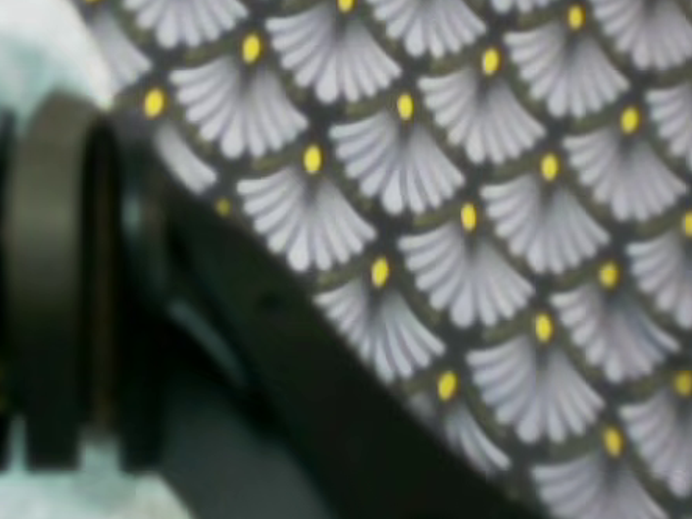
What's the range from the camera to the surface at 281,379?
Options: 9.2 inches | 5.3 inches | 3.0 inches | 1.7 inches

3.0 inches

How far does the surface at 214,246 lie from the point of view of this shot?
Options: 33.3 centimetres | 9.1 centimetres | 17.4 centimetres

9.1 centimetres

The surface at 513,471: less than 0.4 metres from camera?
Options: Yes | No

Yes

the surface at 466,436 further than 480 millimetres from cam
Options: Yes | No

No

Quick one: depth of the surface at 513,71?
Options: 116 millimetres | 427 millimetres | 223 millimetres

223 millimetres

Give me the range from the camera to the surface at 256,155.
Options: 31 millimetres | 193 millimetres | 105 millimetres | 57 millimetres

193 millimetres

